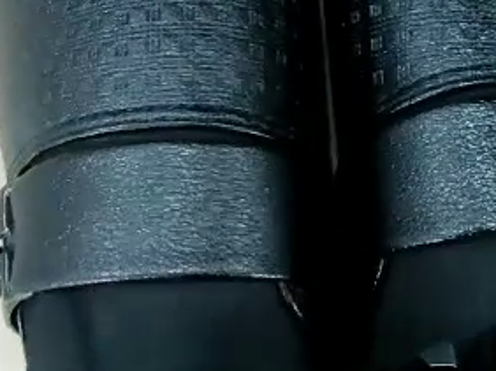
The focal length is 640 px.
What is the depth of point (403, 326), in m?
0.103
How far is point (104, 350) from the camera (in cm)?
9.3
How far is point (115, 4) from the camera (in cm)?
10.4
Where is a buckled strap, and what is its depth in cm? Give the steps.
Pixel: (153, 210)
Endpoints: (124, 145), (145, 279)
Size in the image = sqrt((145 - 124)**2 + (279 - 145)**2) = 136 px
True size ~ 2.2 cm
Depth = focal length * true size / size in the image = 640 * 2.2 / 136 = 10.4 cm
